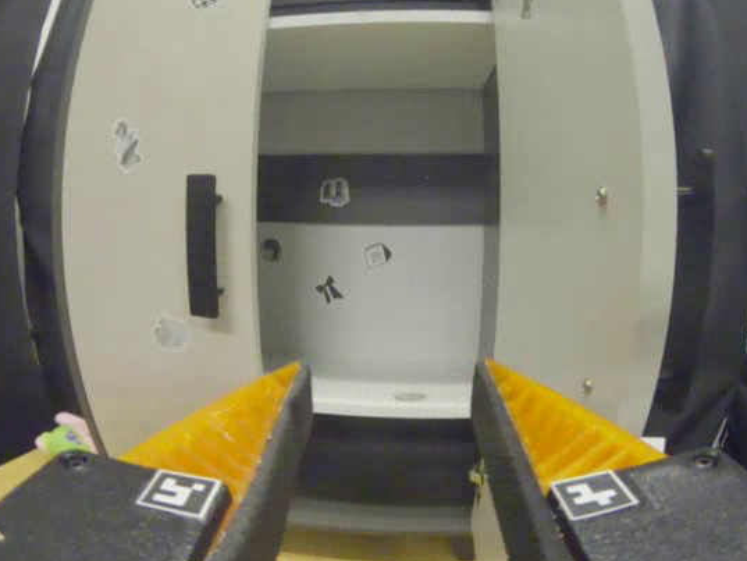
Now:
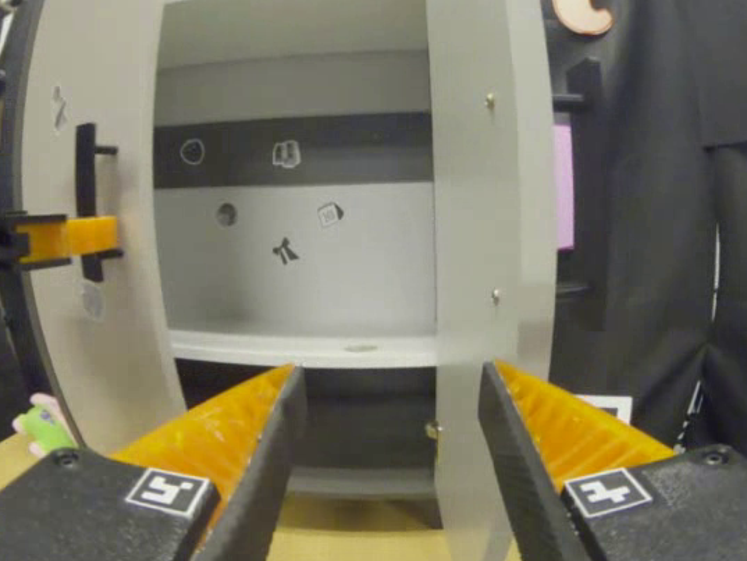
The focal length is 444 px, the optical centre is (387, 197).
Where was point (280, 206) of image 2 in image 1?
[326, 244]
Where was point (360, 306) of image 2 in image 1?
[404, 347]
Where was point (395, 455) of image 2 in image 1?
[434, 495]
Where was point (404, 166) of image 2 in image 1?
[456, 209]
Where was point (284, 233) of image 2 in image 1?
[329, 271]
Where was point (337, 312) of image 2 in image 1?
[379, 352]
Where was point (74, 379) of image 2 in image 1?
[112, 403]
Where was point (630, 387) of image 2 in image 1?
[664, 428]
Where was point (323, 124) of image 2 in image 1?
[373, 162]
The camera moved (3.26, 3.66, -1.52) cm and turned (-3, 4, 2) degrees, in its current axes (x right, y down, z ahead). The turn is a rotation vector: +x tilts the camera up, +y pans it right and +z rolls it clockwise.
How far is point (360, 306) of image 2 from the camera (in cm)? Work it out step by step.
In image 1: (404, 347)
Lens distortion: too large to triangulate
Depth ~ 72.5 cm
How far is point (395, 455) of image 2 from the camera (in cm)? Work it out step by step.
In image 1: (434, 495)
Lens distortion: too large to triangulate
Depth ~ 60.1 cm
